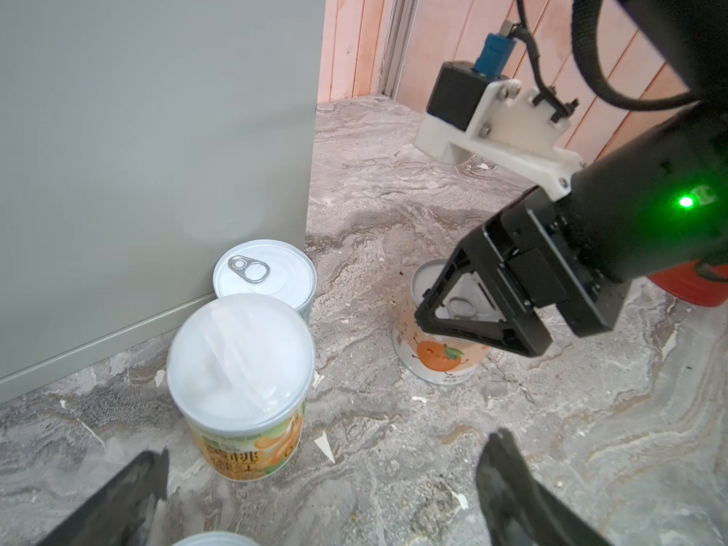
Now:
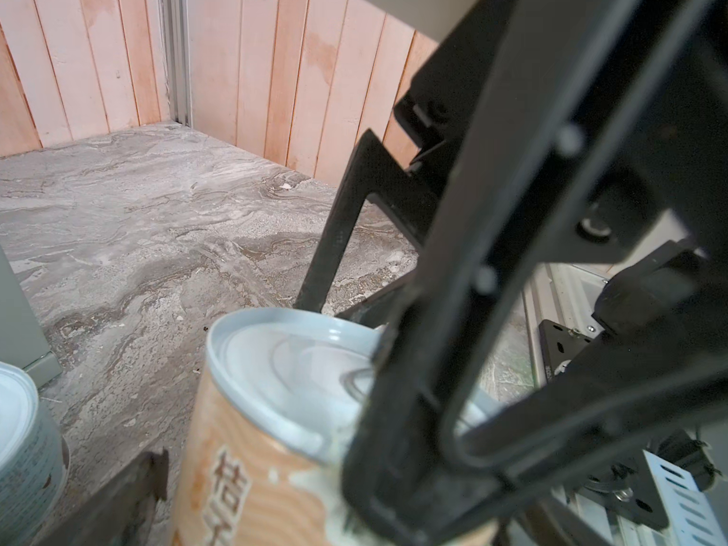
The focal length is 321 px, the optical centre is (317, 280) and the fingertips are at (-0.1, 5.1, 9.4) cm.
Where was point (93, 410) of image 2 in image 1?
[321, 304]
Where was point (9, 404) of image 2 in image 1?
[301, 274]
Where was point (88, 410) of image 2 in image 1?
[318, 303]
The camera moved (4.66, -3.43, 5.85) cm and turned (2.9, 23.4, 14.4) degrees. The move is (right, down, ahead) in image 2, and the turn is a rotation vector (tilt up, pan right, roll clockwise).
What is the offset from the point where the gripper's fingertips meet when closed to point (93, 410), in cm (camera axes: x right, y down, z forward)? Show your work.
Same point in image 1: (321, 304)
Lens distortion: small
Without the rotation = (321, 304) rotated by (-2.9, -23.4, -14.4) degrees = (193, 339)
Disparity in x = 193 - 93 = 100 px
Pixels from centre = 193 - 317 = -124 px
Depth = (focal length * move right - pixels from centre * move ahead) / disparity = (321 * 4.66 - (-124) * 5.85) / 100 = (1495.86 - (-725.4)) / 100 = 2221.26 / 100 = 22.2 cm
Right of the camera ≈ -15.5 cm
Down from the camera ≈ 8.4 cm
From the fingertips = (right, down, depth) - fingertips = (-15.5, 8.4, 22.2) - (-0.1, 5.1, 9.4) = (-15.4, 3.3, 12.8) cm
Is that point where the fingertips would close? no
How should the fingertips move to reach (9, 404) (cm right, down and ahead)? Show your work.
Same point in image 1: (301, 274)
Lens distortion: small
Without the rotation = (301, 274) rotated by (-2.9, -23.4, -14.4) degrees = (161, 313)
Disparity in x = 161 - 9 = 152 px
Pixels from centre = 161 - 317 = -156 px
Depth = (focal length * move right - pixels from centre * move ahead) / disparity = (321 * 4.66 - (-156) * 5.85) / 152 = (1495.86 - (-912.6)) / 152 = 2408.46 / 152 = 15.8 cm
Right of the camera ≈ -15.2 cm
Down from the camera ≈ 5.7 cm
From the fingertips = (right, down, depth) - fingertips = (-15.2, 5.7, 15.8) - (-0.1, 5.1, 9.4) = (-15.1, 0.6, 6.4) cm
Is that point where the fingertips would close? no
